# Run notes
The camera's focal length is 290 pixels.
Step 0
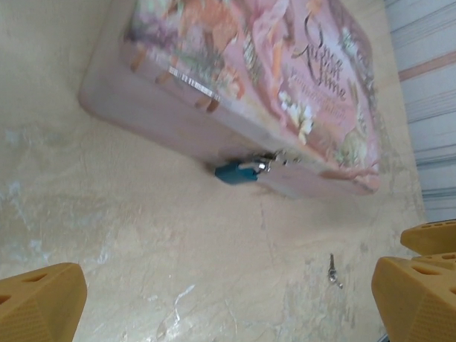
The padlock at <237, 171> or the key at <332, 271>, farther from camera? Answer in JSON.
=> {"value": "key"}
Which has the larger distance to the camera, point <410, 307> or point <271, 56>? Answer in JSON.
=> {"value": "point <271, 56>"}
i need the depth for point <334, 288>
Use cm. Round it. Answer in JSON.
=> {"value_cm": 34}
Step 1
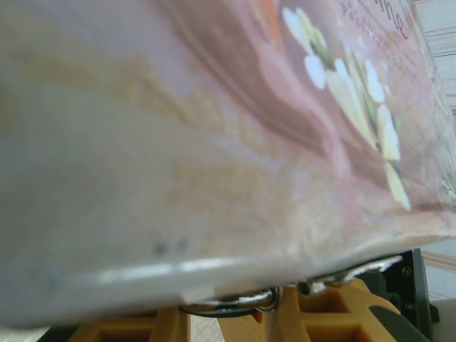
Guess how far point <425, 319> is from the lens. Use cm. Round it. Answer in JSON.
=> {"value_cm": 13}
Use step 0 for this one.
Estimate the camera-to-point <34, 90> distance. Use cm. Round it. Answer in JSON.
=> {"value_cm": 17}
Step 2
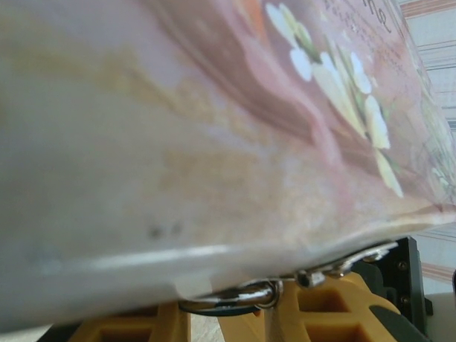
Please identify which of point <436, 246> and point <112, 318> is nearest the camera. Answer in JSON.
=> {"value": "point <112, 318>"}
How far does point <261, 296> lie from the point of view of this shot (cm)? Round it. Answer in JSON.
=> {"value_cm": 7}
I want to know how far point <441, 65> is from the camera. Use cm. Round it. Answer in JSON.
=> {"value_cm": 54}
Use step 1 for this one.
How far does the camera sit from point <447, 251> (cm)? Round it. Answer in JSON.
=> {"value_cm": 59}
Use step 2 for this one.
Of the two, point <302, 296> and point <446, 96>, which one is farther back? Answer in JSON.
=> {"value": "point <446, 96>"}
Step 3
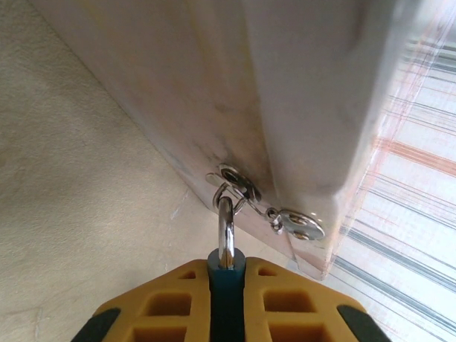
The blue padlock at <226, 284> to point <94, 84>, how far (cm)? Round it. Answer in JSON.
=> {"value_cm": 8}
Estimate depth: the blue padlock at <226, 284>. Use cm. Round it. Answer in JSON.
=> {"value_cm": 8}
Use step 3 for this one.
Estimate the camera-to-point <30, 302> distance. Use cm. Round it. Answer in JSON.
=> {"value_cm": 11}
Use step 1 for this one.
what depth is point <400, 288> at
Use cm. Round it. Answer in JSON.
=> {"value_cm": 14}
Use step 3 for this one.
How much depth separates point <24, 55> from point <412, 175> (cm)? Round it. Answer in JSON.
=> {"value_cm": 58}
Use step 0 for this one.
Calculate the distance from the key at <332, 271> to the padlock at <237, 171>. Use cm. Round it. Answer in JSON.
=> {"value_cm": 21}
